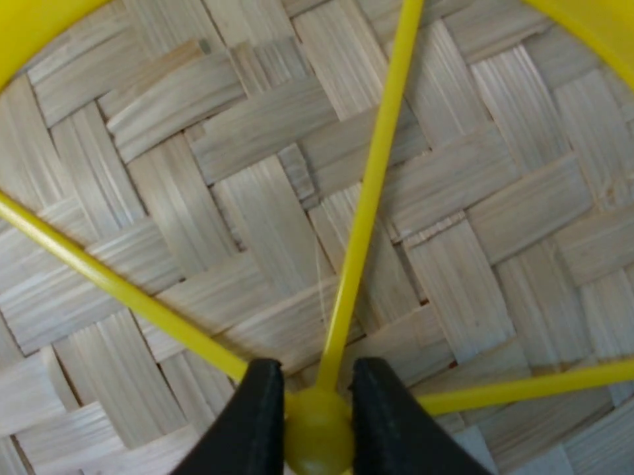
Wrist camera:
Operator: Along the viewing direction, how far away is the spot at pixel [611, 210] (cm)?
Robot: The range from the camera to the spot at pixel [611, 210] is 12.0cm.
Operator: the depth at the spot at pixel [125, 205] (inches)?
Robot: In camera coordinates, the spot at pixel [125, 205] has a depth of 4.6in.
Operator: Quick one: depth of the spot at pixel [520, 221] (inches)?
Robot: From where the picture was taken, the spot at pixel [520, 221] is about 4.7in away.
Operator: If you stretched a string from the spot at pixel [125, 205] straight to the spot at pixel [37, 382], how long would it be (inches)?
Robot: The direct distance between the spot at pixel [125, 205] and the spot at pixel [37, 382] works out to 1.6in.
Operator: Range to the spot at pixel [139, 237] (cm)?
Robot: Seen from the camera, the spot at pixel [139, 237] lies at a depth of 11.7cm.
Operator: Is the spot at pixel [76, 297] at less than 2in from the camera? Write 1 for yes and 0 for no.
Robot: 0
